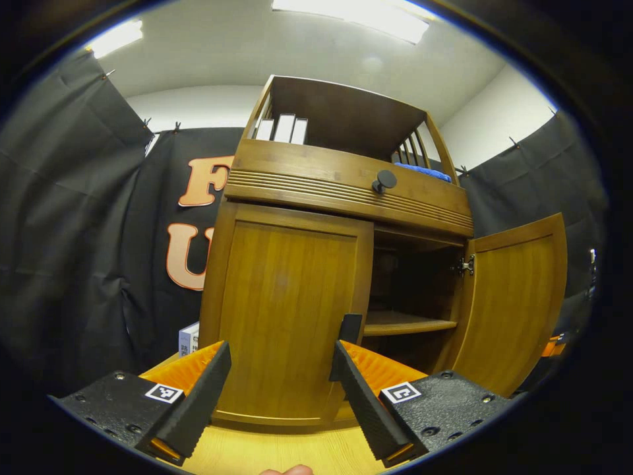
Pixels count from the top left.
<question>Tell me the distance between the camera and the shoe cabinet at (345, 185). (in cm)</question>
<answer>38 cm</answer>
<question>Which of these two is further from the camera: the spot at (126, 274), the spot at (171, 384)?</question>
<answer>the spot at (126, 274)</answer>
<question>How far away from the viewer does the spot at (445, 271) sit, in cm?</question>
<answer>48 cm</answer>
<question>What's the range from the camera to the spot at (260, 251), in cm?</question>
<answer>32 cm</answer>
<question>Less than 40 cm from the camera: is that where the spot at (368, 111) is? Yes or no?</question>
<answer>no</answer>
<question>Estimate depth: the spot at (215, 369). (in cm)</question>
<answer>10 cm</answer>
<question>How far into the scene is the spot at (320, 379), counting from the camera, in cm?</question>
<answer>30 cm</answer>
